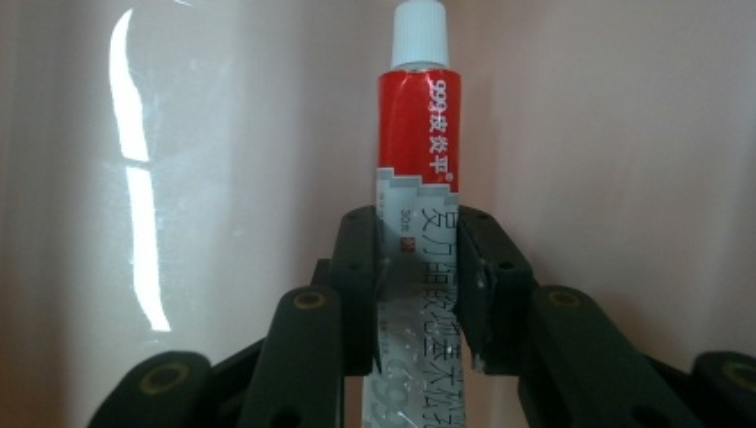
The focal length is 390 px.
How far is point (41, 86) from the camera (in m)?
0.124
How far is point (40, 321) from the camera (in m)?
0.132
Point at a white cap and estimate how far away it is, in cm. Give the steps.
Location: (421, 49)
Opposite edges: (394, 33), (444, 33)
Size in pixels = 444 - 394 = 50 px
Real size ~ 1.2 cm
Distance = focal length * real size / size in pixels = 390 * 1.2 / 50 = 9.4 cm
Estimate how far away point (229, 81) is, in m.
0.141
